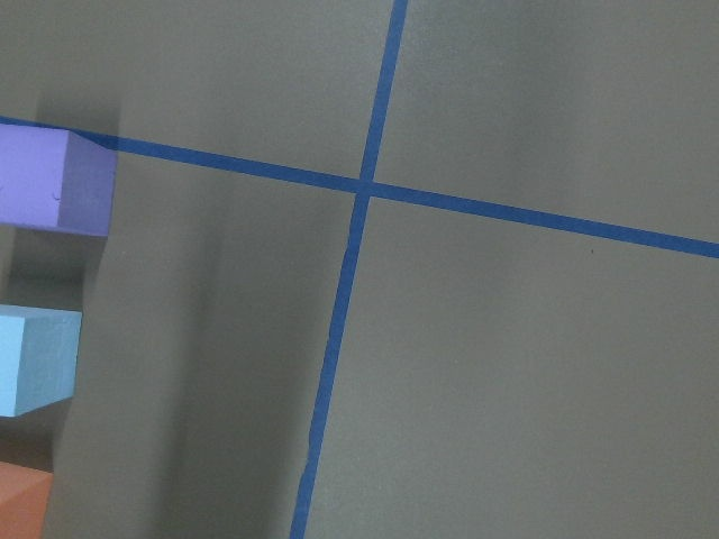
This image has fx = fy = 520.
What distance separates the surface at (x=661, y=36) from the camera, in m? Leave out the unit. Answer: 0.372
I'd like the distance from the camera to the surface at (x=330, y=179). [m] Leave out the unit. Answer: 0.373
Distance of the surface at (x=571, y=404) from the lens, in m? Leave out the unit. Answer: 0.365
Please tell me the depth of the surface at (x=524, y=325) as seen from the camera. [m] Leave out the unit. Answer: 0.367
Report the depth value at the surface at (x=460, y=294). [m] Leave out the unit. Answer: 0.369
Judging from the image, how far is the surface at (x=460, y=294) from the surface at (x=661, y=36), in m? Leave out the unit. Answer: 0.237
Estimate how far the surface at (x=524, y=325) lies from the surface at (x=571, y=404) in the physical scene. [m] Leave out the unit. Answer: 0.065
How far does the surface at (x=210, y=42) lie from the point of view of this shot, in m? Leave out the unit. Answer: 0.379
